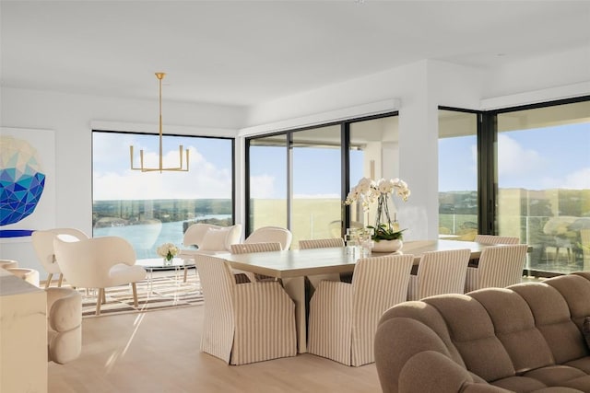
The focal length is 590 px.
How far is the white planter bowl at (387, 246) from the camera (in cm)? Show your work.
Edge pixels: (371, 247), (402, 246)
True size: about 26.2 cm
Size in pixels = sqrt((402 - 371)^2 + (247 - 246)^2) = 31 px
Depth = focal length * true size / size in pixels = 590 * 26.2 / 31 = 498.6 cm
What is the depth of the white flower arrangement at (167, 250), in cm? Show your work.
Edge pixels: (156, 251), (178, 251)
True size: about 26.6 cm
Size in pixels = 178 - 156 = 22 px
Depth = focal length * true size / size in pixels = 590 * 26.6 / 22 = 713.4 cm
